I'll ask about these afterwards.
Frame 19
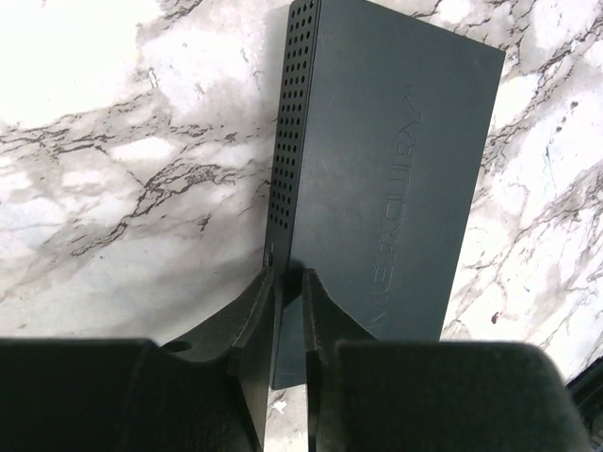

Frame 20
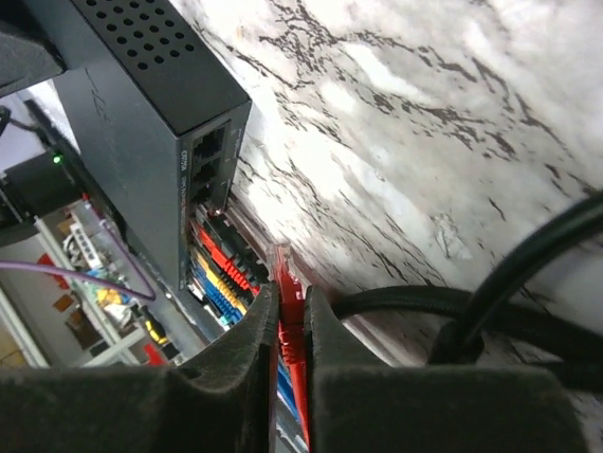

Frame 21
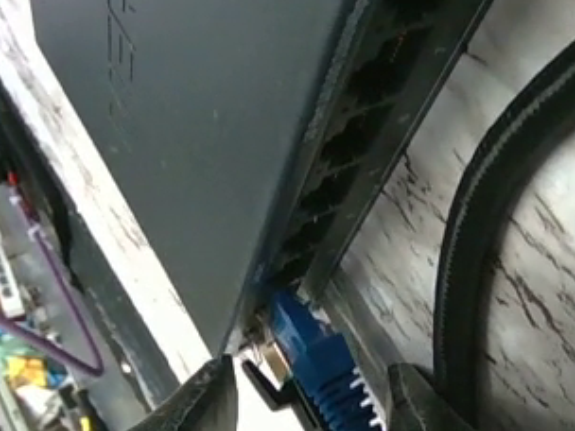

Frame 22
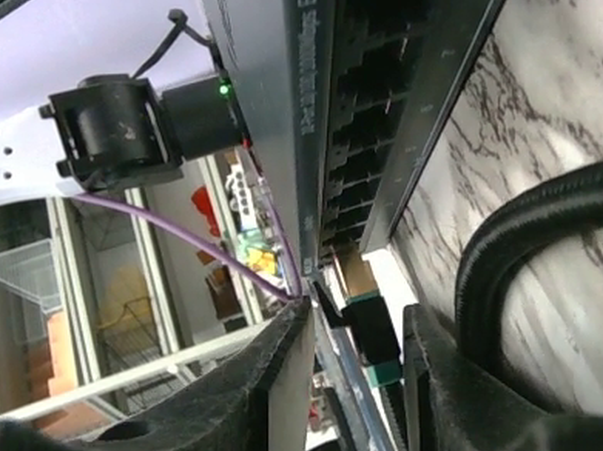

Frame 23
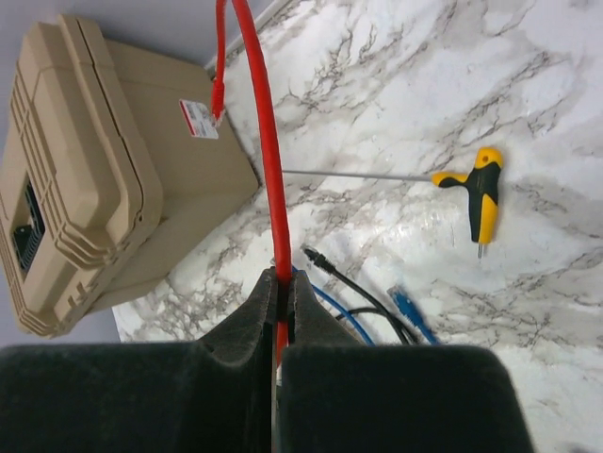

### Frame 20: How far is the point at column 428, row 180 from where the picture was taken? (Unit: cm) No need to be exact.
8 cm from the camera.

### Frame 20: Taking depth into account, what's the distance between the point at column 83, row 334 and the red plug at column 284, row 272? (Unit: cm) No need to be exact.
About 230 cm.

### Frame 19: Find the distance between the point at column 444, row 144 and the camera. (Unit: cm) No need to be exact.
Roughly 16 cm.

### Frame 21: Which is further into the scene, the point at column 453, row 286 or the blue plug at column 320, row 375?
The blue plug at column 320, row 375.

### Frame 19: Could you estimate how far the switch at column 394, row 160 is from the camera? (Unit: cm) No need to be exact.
Its depth is about 15 cm.

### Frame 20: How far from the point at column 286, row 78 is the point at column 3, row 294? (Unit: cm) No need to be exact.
About 247 cm, straight-line.

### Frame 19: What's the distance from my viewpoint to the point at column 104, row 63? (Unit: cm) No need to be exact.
The depth is 12 cm.

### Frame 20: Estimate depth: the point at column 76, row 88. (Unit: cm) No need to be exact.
17 cm or so.

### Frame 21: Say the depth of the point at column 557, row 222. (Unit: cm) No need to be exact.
I'd estimate 9 cm.

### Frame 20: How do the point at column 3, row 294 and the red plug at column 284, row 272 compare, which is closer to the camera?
The closer one is the red plug at column 284, row 272.

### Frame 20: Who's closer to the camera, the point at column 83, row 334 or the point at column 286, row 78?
The point at column 286, row 78, it seems.

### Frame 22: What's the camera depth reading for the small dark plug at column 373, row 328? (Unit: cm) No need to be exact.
Its depth is about 14 cm.

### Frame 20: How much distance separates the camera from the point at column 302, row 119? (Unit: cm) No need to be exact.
The point at column 302, row 119 sits about 11 cm away.

